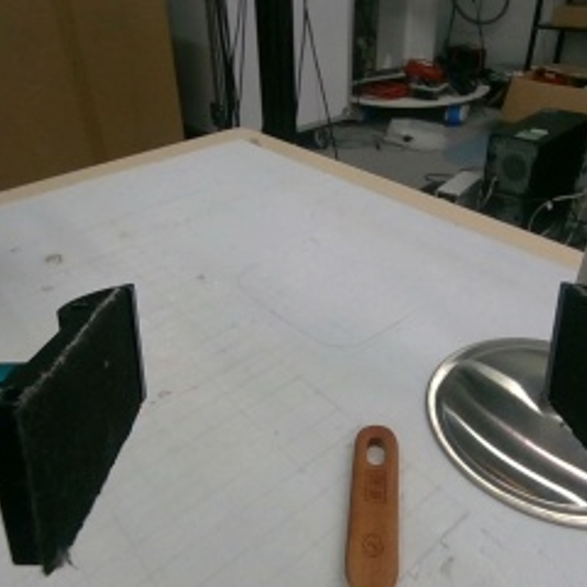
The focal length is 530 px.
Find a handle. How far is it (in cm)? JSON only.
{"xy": [372, 549], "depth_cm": 24.9}
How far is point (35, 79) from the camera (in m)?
1.75
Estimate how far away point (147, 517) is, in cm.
27.9
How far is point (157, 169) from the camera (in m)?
0.70
